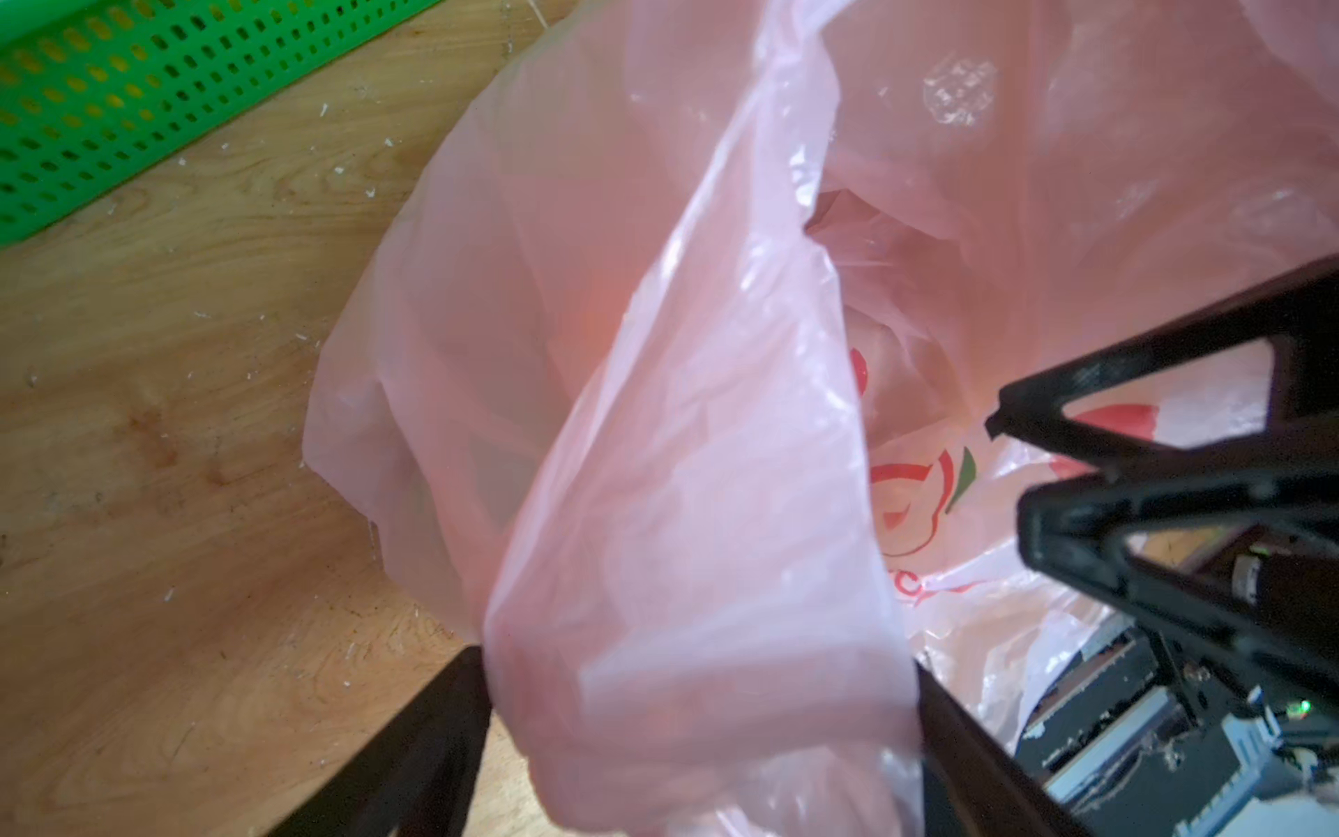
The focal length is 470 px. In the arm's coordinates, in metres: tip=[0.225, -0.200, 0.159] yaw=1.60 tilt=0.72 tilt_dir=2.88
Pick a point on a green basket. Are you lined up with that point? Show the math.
Green basket: pixel (123, 77)
Spot straight below the gripper: (605, 579)
Error right in the image: about -0.189 m
Error up in the image: about 0.179 m
Image right, in the arm's axes = (cos(yaw), sin(yaw)) = (cos(1.60), sin(1.60)) = (-0.029, 1.000)
Image up, in the arm's axes = (-sin(yaw), cos(yaw)) = (-1.000, -0.029)
Move = error right * image right + error up * image up = -0.189 * (-0.029, 1.000) + 0.179 * (-1.000, -0.029) = (-0.174, -0.194) m
New position = tip + move = (0.225, -0.200) + (-0.174, -0.194) = (0.051, -0.394) m
Length of the move = sqrt((-0.174)^2 + (-0.194)^2) = 0.261 m
Lined up (within 0.02 m)? 0.261 >= 0.02, so no
